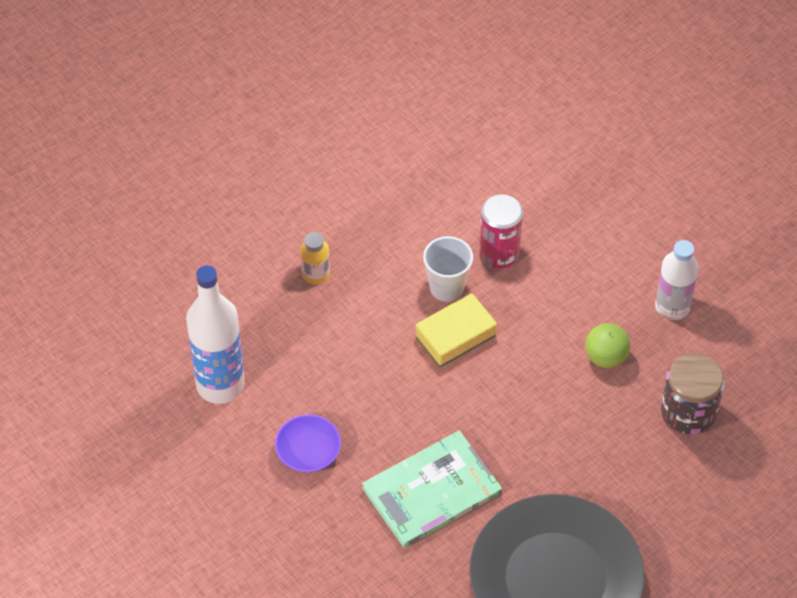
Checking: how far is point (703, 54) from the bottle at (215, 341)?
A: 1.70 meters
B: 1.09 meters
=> B
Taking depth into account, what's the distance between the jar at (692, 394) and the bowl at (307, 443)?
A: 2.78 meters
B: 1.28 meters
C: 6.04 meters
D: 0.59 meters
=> D
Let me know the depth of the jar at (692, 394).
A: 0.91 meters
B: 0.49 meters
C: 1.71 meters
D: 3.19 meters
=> D
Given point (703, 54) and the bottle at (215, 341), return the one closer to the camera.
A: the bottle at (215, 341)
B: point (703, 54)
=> A
